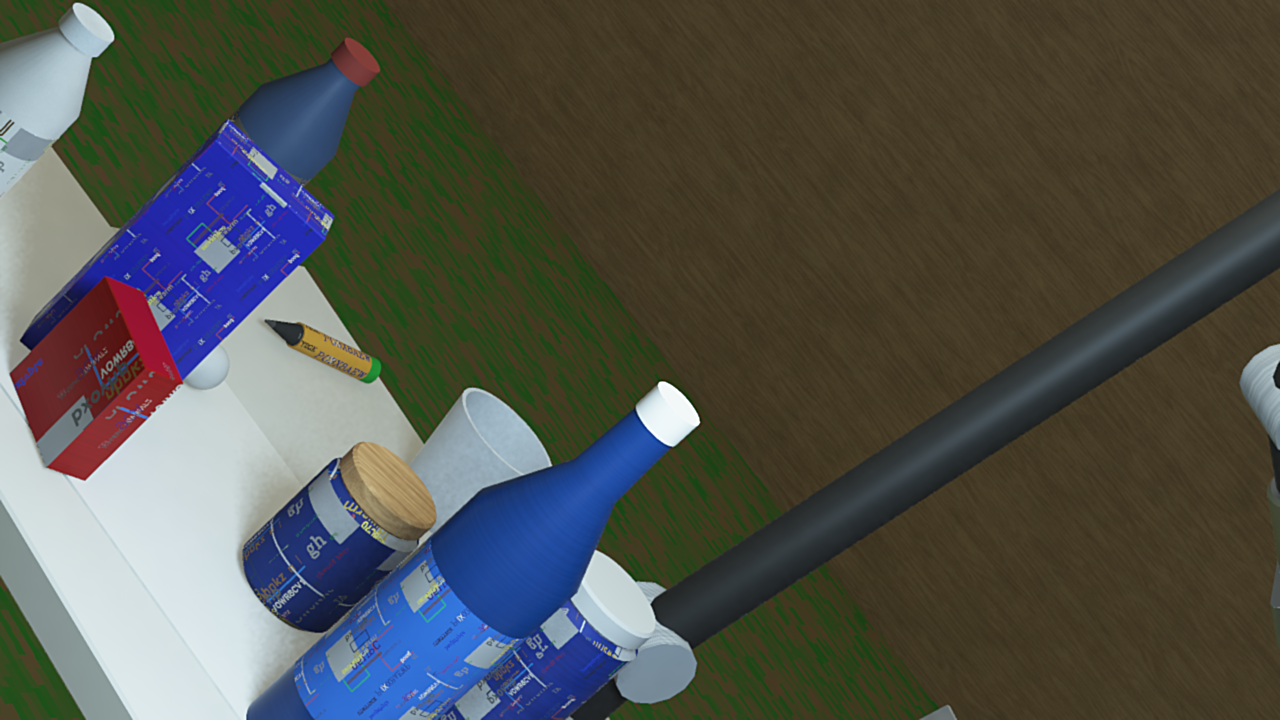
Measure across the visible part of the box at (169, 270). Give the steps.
Real span ≈ 8.7 cm
Endpoints: (123, 225), (231, 331)
Span in pixels = √((231 - 123)² + (331 - 225)²) = 151 px
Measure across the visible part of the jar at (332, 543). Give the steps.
Real span ≈ 11.7 cm
Endpoints: (266, 607), (410, 469)
Span in pixels = √((410 - 266)² + (607 - 469)²) = 199 px
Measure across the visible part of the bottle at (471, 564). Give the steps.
Real span ≈ 7.4 cm
Endpoints: (438, 529), (533, 631)
Span in pixels = √((533 - 438)² + (631 - 529)²) = 139 px
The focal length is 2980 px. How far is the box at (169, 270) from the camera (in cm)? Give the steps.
Depth = focal length × real span / span in pixels = 2980 × 8.7 / 151 = 171.7 cm
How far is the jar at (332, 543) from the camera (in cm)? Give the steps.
Depth = focal length × real span / span in pixels = 2980 × 11.7 / 199 = 175.2 cm
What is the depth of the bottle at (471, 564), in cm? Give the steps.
Depth = focal length × real span / span in pixels = 2980 × 7.4 / 139 = 158.6 cm
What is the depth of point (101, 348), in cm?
166.3
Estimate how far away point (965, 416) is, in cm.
180.7
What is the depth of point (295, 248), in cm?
171.2
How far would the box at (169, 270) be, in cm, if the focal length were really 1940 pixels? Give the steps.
Depth = focal length × real span / span in pixels = 1940 × 8.7 / 151 = 111.8 cm
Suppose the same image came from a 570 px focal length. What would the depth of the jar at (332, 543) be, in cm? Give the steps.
Depth = focal length × real span / span in pixels = 570 × 11.7 / 199 = 33.5 cm
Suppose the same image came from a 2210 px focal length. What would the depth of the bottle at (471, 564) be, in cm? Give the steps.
Depth = focal length × real span / span in pixels = 2210 × 7.4 / 139 = 117.7 cm
